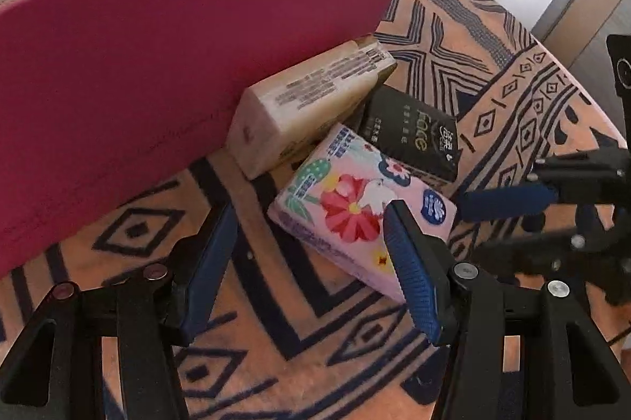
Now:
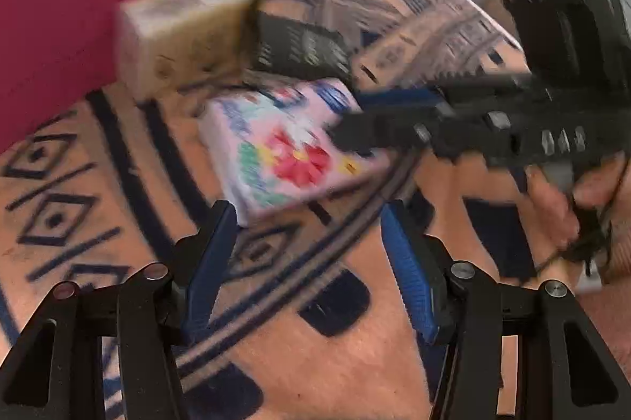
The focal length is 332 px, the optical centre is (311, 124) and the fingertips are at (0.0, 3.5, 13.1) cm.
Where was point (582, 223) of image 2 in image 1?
out of view
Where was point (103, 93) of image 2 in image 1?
[211, 166]
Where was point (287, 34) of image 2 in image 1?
[402, 113]
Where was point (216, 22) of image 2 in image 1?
[346, 106]
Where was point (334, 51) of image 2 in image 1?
[442, 137]
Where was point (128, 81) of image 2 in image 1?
[241, 156]
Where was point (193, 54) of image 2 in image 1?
[315, 135]
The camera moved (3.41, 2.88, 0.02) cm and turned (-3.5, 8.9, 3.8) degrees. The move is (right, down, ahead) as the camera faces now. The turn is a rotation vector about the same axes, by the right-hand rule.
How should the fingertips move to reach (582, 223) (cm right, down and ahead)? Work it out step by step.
Match in image 1: out of view, so can't triangulate
Estimated depth ≈ 14.2 cm
Right of the camera ≈ 16.2 cm
Down from the camera ≈ 5.9 cm
Offset = (right, down, depth) - fingertips = (16.2, 5.9, 14.2) - (0.0, 3.5, 13.1) = (16.2, 2.4, 1.1) cm
Would closing now pinch that exact spot? no
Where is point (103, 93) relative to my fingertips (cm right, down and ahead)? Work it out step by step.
Match in image 1: (211, 166)
Lens distortion: too large to triangulate
Estimated depth ≈ 14.0 cm
Right of the camera ≈ -10.3 cm
Down from the camera ≈ -1.5 cm
Offset = (right, down, depth) - fingertips = (-10.3, -1.5, 14.0) - (0.0, 3.5, 13.1) = (-10.3, -5.0, 0.9) cm
Would closing now pinch that exact spot? no
